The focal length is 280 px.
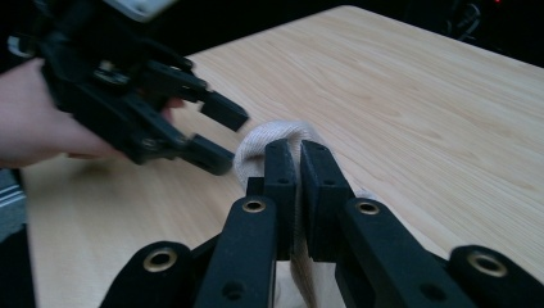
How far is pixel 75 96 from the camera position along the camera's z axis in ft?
0.521

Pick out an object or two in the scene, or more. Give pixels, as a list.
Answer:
- sock (272, 137)

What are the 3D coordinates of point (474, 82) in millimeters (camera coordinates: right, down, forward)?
(263, -92, 360)

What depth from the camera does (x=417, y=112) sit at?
32.0 cm

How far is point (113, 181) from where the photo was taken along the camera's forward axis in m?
0.261

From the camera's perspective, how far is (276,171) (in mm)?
80

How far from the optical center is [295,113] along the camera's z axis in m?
0.325

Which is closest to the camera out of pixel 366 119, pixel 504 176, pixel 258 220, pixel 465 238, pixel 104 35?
pixel 258 220

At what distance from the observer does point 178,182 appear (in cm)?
25.7

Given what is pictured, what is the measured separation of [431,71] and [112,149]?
1.309 feet

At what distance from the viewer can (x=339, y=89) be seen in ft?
1.176

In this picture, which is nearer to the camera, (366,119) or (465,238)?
(465,238)

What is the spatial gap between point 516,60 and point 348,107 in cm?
27.7

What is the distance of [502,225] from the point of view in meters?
0.217

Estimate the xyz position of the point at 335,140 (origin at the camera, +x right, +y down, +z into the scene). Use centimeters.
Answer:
(6.7, -1.4, 29.1)

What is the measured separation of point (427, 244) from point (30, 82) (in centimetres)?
29.8

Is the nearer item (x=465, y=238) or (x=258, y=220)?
(x=258, y=220)

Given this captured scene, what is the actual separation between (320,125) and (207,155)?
0.501 ft
